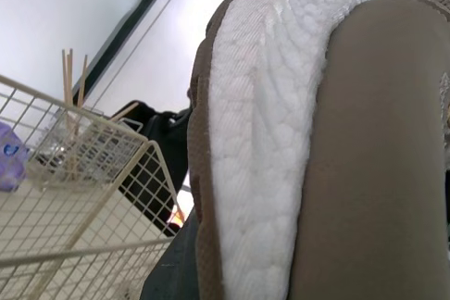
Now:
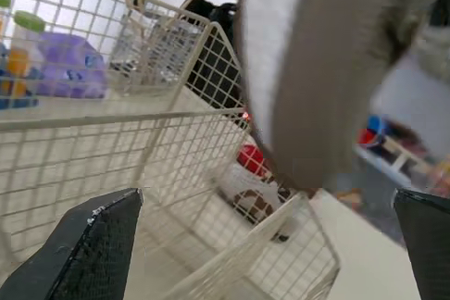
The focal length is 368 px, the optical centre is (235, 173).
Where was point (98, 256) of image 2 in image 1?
on the gripper
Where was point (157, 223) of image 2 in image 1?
out of view
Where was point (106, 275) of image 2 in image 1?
on the gripper
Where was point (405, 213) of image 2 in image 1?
on the gripper
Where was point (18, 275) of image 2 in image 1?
on the gripper
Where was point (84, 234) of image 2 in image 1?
on the gripper
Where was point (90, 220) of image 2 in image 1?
on the gripper
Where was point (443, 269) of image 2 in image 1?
on the gripper
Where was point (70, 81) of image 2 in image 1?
out of view
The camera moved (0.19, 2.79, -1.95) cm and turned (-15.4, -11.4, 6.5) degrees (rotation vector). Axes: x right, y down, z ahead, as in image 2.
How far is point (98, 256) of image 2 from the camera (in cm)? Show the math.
In image 1: it moves with the camera, so can't triangulate
Estimated depth ≈ 7.2 cm
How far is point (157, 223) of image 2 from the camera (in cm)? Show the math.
In image 1: out of view, so can't triangulate
Estimated depth ≈ 39.9 cm
